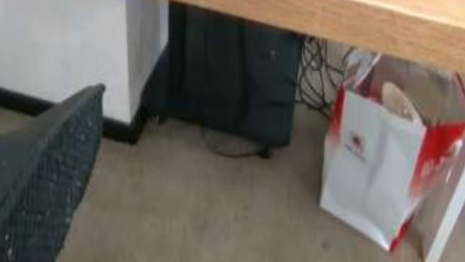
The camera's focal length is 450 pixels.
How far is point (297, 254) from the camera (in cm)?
115.3
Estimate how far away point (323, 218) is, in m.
1.234
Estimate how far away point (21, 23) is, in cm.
120.3
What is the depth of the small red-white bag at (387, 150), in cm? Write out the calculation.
Real size ~ 30.5 cm
Edges: (328, 131), (449, 171)
Size in the image = sqrt((449 - 328)**2 + (171 - 131)**2) = 127 px
Depth = focal length * real size / size in the image = 450 * 30.5 / 127 = 108.1 cm
